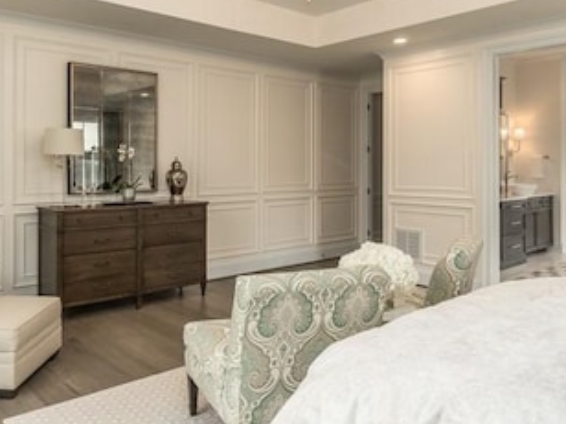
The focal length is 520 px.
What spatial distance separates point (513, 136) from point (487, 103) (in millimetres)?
3012

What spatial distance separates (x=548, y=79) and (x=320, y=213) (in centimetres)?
383

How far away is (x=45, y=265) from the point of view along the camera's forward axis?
428 cm

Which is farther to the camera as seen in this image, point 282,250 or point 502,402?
point 282,250

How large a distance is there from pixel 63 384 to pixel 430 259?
3866 mm

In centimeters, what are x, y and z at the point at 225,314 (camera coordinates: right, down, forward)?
(-52, 87, 459)

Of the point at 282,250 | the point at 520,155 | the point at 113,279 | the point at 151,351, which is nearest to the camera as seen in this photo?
the point at 151,351

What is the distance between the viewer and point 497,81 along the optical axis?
511 centimetres

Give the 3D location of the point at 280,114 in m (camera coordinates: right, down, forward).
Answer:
(-0.05, -1.23, 6.32)

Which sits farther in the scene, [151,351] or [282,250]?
[282,250]

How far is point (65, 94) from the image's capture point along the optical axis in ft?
14.6

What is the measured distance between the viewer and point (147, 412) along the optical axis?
2738mm

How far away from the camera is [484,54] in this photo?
504 cm

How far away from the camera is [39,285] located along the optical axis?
440 cm

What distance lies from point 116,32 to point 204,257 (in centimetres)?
235

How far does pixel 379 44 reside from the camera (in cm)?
539

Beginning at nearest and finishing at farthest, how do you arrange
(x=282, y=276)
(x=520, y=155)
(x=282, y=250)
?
(x=282, y=276)
(x=282, y=250)
(x=520, y=155)

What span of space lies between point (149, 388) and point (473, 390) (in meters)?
2.12

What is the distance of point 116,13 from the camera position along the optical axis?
409 cm

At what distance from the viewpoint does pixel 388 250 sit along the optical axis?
3.07 meters

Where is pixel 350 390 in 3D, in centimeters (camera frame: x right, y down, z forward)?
(18, 49, 153)

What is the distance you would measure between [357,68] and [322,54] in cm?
112
